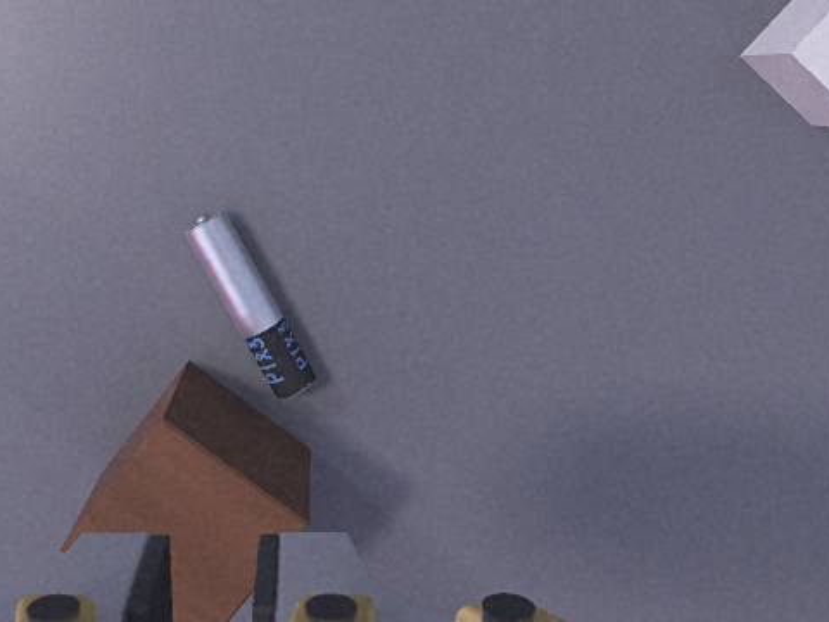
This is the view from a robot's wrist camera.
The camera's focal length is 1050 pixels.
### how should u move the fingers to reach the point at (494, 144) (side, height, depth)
5.2 cm to the right; 3.6 cm up; 13.6 cm forward

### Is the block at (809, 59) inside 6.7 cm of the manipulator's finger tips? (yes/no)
no

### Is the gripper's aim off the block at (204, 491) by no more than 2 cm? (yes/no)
no

